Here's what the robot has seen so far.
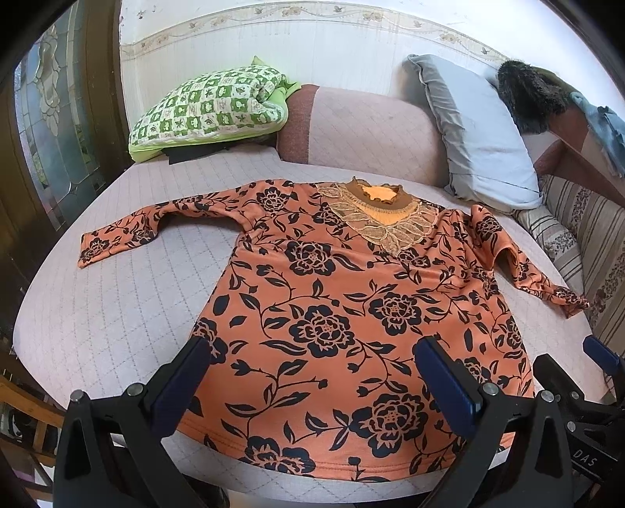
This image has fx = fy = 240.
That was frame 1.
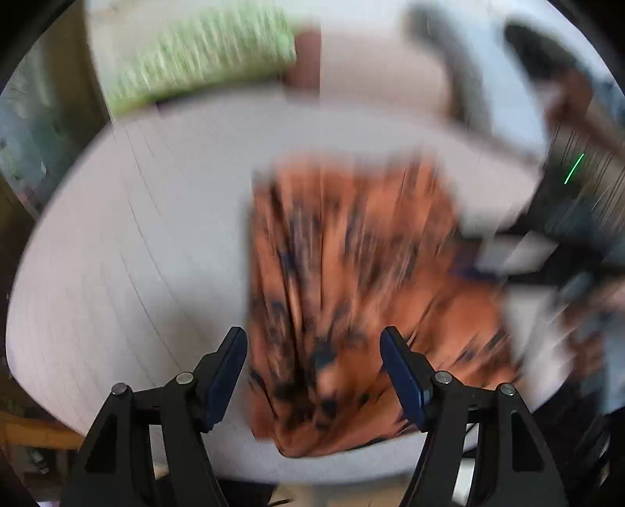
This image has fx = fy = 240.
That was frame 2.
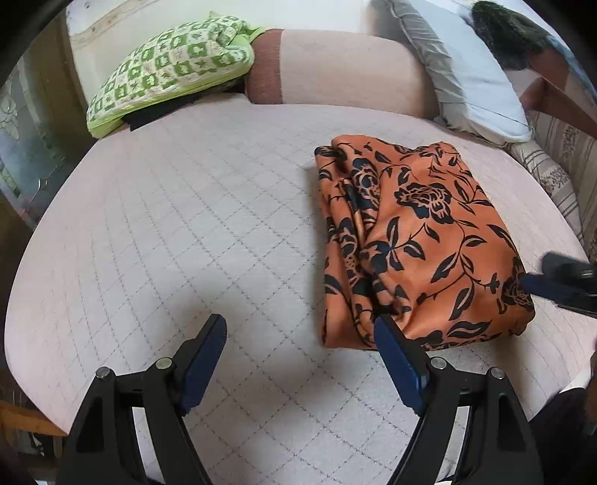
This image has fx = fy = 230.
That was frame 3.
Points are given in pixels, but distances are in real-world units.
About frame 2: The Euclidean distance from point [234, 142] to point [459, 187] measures 43.4 centimetres.
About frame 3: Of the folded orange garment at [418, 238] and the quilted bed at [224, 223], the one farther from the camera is the quilted bed.
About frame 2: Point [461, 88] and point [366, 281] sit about 56.0 centimetres from each other.
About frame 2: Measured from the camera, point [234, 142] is 38.3 centimetres away.
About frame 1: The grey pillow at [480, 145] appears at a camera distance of 46.4 centimetres.
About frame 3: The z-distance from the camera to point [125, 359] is 15.2 centimetres.
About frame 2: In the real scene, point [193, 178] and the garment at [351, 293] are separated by 30.4 centimetres, point to point.
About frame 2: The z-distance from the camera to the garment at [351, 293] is 18.1 centimetres.
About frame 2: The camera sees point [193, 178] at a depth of 32.4 centimetres.
